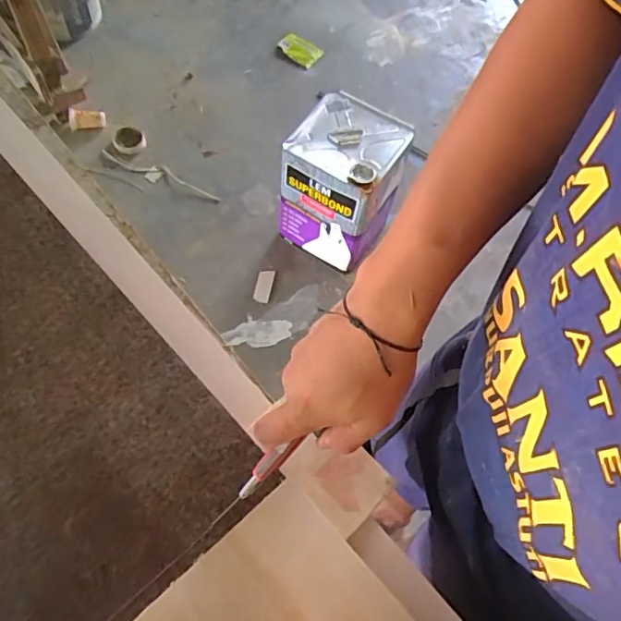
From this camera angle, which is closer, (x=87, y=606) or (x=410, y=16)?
(x=87, y=606)

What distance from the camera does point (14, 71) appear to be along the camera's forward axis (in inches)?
64.24

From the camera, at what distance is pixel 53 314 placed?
18.01 inches

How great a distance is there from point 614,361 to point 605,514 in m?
0.06

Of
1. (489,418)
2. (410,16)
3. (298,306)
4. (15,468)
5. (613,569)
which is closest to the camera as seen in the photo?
(613,569)

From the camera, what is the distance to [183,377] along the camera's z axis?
1.426 feet

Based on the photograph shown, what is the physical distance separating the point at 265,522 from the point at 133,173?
4.443ft

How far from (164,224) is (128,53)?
2.174 feet

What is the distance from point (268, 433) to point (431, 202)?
7.12 inches

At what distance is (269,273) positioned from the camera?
142.8cm

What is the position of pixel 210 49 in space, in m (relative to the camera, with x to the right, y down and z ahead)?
(-0.329, -0.856, 1.779)

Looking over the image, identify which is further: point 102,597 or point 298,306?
point 298,306

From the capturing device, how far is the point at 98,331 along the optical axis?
450 mm

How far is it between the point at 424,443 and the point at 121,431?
0.27 metres

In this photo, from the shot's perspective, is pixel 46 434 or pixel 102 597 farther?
pixel 46 434

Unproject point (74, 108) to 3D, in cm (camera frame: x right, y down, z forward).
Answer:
(-67.1, -57.4, 154.2)

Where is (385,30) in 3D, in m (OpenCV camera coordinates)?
(0.262, -0.972, 1.886)

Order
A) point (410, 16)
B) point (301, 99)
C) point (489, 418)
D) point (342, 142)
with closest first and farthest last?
point (489, 418)
point (342, 142)
point (301, 99)
point (410, 16)

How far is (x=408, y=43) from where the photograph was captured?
188.8cm

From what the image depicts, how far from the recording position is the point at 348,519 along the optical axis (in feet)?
1.28

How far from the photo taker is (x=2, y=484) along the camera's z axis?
1.276ft

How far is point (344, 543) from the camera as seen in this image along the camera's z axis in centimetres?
38.1

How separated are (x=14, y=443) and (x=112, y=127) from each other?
138.0 centimetres
